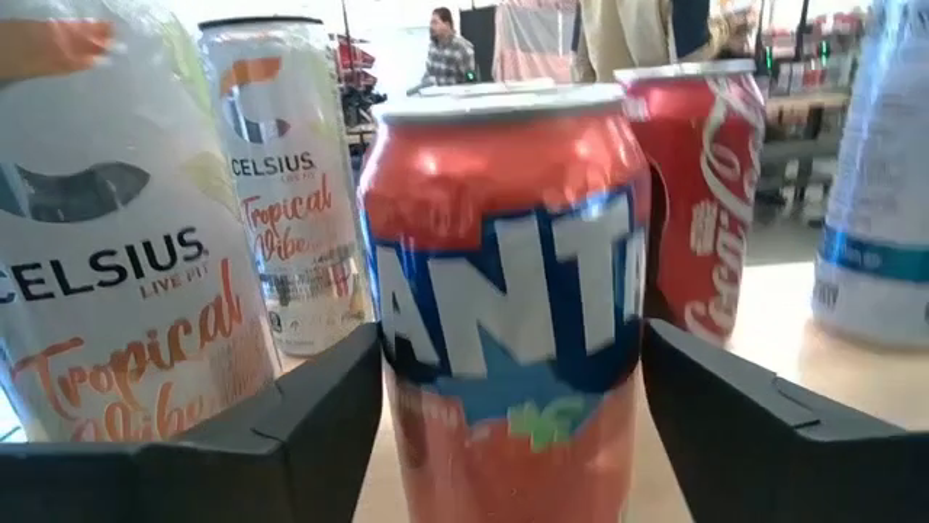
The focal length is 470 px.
[request] In the end effector's frame, what displacement reaches the red Coca-Cola can at (704, 191)?
[reply] Right: 8.2cm / up: 2.0cm / forward: 8.5cm.
[request] Is the fingertip distance to the orange Fanta can at (501, 276) shorter than 2cm? Yes or no?
[reply] No.
